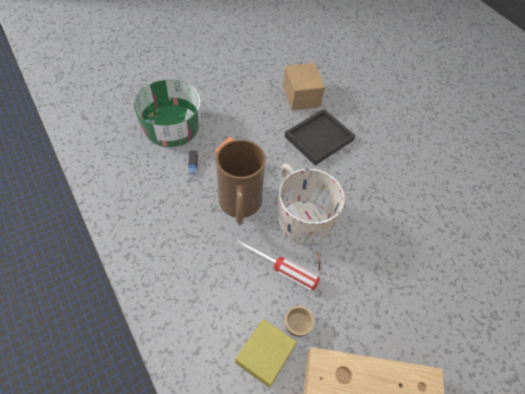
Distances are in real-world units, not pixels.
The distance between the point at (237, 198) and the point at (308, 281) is 5.9 inches.
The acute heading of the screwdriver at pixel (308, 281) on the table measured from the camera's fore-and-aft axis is 65 deg.
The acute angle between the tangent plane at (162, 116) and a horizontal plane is 0 deg.
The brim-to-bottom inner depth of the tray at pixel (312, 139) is 0.3 inches.
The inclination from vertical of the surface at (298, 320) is 90 deg.
